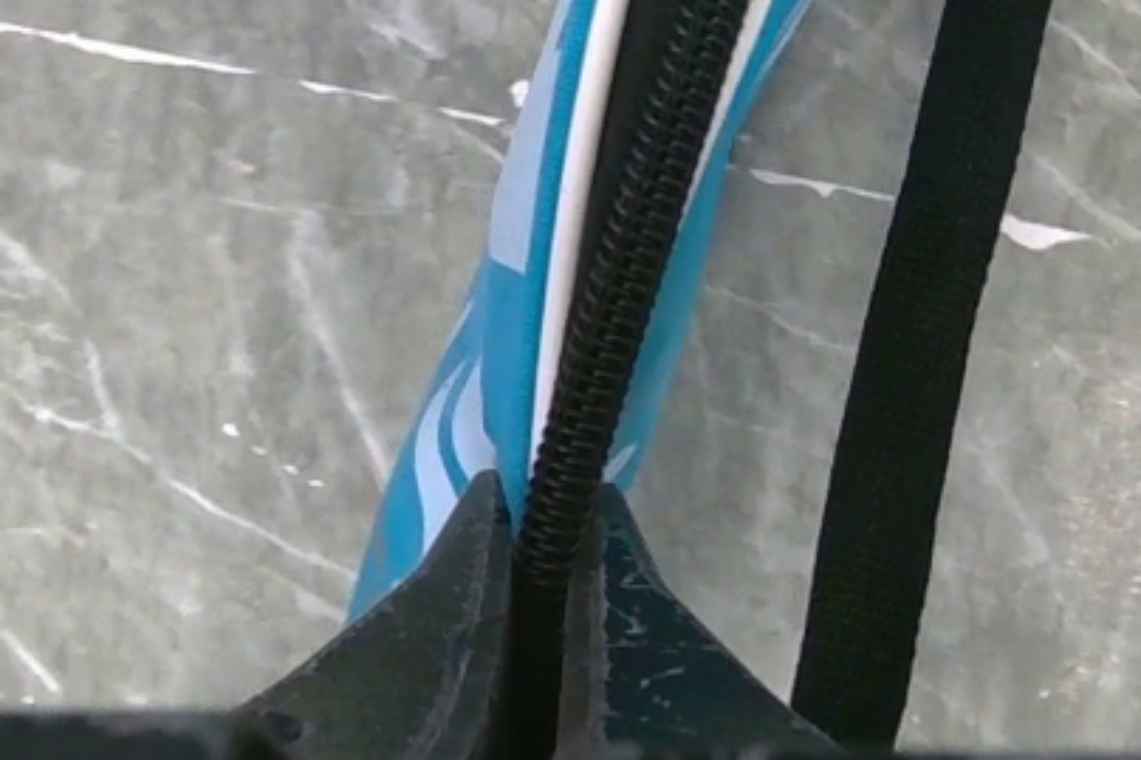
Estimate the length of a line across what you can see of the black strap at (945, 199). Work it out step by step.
Actual size ≈ 2.7 cm
Edge pixels: (902, 190), (1004, 213)
Apparent size = √((1004 - 902)² + (213 - 190)²) = 105 px
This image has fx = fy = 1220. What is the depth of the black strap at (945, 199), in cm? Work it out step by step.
Depth = focal length · actual size / apparent size = 1220 · 2.7 / 105 = 31.4 cm
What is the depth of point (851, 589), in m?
0.338
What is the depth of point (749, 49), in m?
0.114
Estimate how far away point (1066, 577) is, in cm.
33.1
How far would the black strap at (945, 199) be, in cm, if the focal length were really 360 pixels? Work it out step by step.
Depth = focal length · actual size / apparent size = 360 · 2.7 / 105 = 9.3 cm
